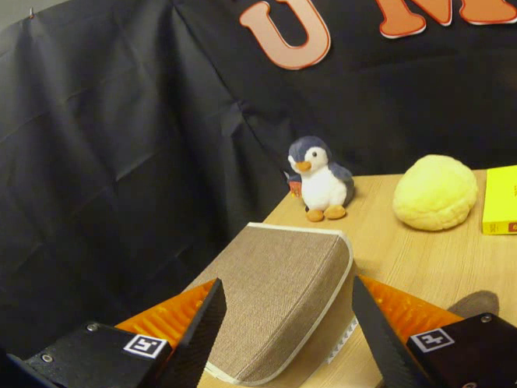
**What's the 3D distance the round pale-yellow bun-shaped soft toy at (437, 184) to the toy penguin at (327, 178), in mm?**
266 mm

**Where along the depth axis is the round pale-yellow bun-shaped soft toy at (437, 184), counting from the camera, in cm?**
39.9 cm

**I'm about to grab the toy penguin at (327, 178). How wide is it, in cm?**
12.0 cm

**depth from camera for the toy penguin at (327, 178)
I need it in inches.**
23.7 in

